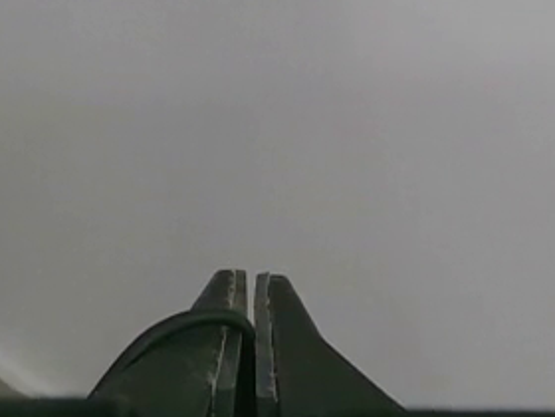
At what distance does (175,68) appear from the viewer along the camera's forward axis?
0.482 metres

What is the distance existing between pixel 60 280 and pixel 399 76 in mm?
301

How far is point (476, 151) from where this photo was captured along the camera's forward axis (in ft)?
1.509

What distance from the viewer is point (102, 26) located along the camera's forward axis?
48.0 cm

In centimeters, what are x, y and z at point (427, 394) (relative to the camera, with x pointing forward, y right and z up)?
(55.0, 10.6, -13.1)

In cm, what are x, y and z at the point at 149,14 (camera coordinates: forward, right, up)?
(47.0, -7.8, 11.8)

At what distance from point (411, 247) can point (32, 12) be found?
0.930ft

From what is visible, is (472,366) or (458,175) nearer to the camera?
(458,175)

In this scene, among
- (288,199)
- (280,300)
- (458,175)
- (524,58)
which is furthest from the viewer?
(288,199)

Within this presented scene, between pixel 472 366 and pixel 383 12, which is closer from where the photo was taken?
pixel 383 12

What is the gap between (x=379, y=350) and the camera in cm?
54.3

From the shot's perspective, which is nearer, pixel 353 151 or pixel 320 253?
pixel 353 151

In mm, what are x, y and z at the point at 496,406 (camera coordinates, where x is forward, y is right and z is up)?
(540, 152, -137)

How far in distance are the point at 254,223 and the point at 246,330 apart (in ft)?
1.345

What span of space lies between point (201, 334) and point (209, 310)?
0.44 inches

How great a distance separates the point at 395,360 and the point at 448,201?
0.426 feet

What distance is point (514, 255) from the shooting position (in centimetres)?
48.5

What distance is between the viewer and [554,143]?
0.446 metres

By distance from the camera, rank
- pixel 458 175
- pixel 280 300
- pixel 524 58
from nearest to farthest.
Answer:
pixel 280 300 < pixel 524 58 < pixel 458 175

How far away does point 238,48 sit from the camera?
466mm

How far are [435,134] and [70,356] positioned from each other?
344mm

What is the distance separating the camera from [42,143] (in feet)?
1.744

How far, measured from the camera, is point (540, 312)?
0.499 m
